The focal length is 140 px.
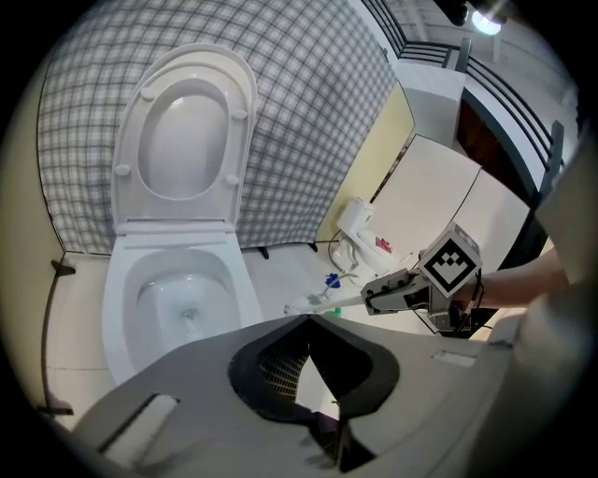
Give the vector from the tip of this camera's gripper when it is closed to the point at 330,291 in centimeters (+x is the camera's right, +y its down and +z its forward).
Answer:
(21.8, 34.7, 93.7)

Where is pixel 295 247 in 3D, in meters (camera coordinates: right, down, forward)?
(-0.051, 0.071, 1.318)

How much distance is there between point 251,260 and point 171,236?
0.67 meters

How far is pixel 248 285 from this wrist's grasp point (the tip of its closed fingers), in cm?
26.9

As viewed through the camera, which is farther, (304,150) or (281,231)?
(281,231)

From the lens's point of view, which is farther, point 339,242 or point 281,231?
point 339,242

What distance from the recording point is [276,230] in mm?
1028

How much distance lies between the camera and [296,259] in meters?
1.19

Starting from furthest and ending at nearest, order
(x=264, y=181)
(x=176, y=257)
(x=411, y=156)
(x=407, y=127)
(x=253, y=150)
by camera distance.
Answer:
(x=411, y=156) > (x=407, y=127) > (x=264, y=181) > (x=253, y=150) > (x=176, y=257)

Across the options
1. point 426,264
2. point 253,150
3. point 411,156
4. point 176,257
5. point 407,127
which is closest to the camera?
point 426,264

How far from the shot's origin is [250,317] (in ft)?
0.89

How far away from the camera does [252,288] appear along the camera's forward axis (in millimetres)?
329

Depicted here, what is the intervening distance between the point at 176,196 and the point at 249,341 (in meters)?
0.47

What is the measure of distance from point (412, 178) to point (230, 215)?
71.76 inches

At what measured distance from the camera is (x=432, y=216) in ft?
3.88

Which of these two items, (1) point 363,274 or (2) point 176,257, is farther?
(1) point 363,274

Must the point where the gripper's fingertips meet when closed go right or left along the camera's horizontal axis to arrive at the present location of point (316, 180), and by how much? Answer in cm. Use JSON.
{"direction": "right", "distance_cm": 9.7}

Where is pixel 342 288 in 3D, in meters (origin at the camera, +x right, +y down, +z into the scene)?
(0.355, 0.411, 1.153)

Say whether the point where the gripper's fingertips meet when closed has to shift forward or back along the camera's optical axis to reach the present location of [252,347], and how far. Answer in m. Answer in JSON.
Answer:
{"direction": "back", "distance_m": 0.052}

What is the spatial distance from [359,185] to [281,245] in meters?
0.93

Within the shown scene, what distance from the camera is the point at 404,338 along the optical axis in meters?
0.06

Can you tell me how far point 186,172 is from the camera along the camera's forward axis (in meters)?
0.32

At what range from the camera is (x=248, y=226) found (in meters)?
0.86

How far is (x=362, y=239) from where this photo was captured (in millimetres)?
1129

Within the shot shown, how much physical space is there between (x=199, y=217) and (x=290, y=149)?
1.884ft

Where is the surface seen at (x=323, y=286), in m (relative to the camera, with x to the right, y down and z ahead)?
(0.176, 0.358, 1.061)

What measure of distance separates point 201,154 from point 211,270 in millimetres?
350
